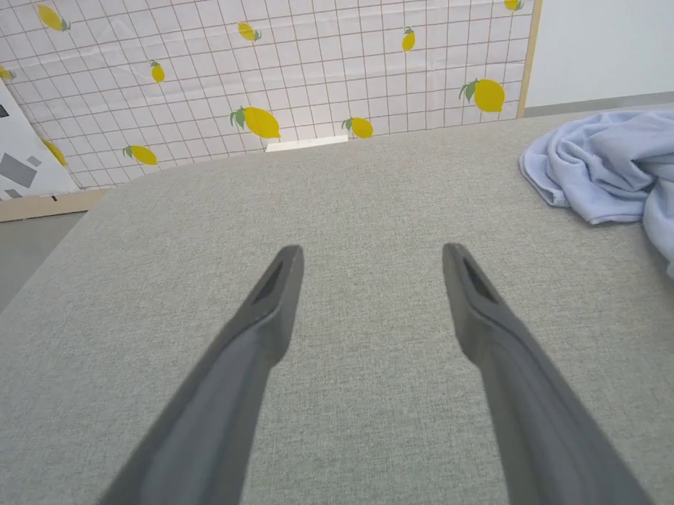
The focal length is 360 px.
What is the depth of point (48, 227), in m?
1.019
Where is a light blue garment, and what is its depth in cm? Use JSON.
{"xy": [633, 165], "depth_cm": 26.2}
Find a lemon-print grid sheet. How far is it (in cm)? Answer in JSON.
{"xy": [166, 73], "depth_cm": 82.0}
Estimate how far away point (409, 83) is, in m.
0.878
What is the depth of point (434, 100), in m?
0.912
